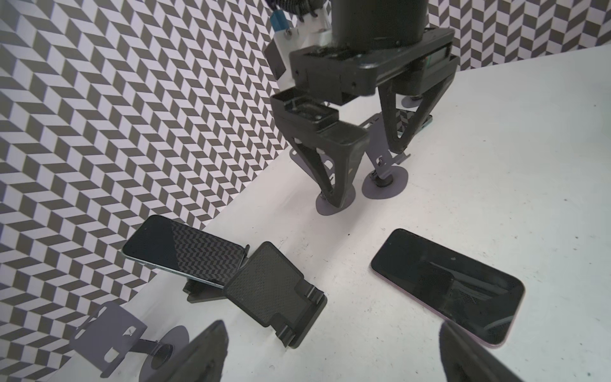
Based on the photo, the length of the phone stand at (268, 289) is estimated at 10.8 centimetres.
